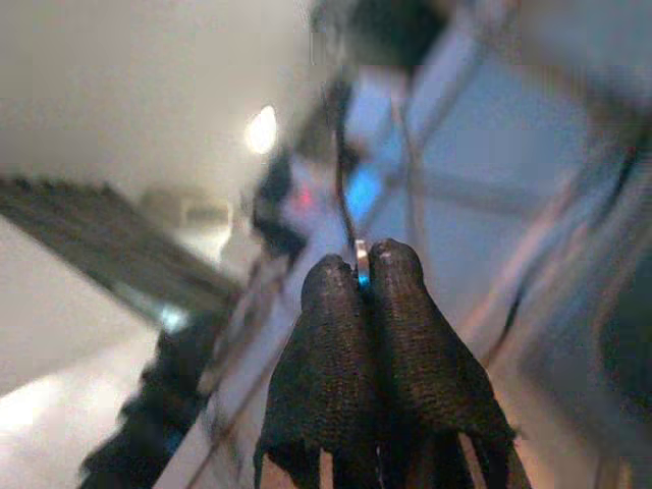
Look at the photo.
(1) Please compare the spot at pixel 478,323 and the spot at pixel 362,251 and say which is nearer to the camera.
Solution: spot at pixel 362,251
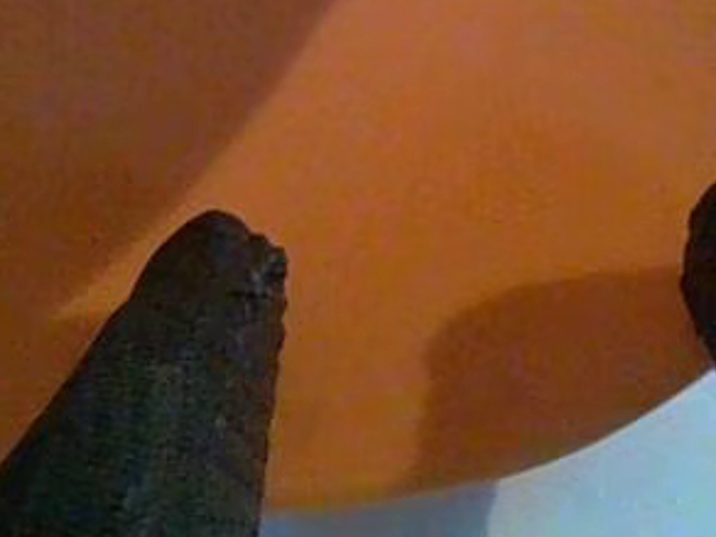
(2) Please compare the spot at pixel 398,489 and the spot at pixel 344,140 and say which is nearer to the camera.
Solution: spot at pixel 398,489
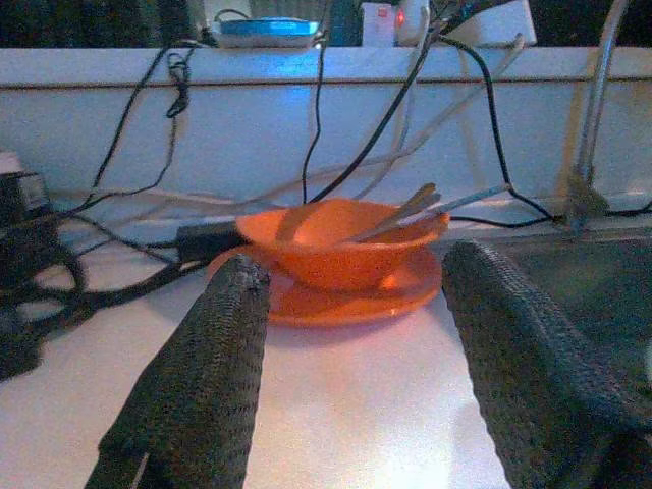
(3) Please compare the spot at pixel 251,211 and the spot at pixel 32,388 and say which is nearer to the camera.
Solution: spot at pixel 32,388
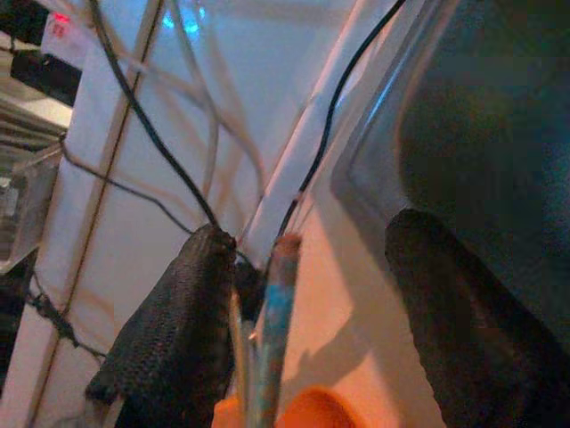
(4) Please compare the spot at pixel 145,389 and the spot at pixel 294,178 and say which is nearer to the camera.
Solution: spot at pixel 145,389
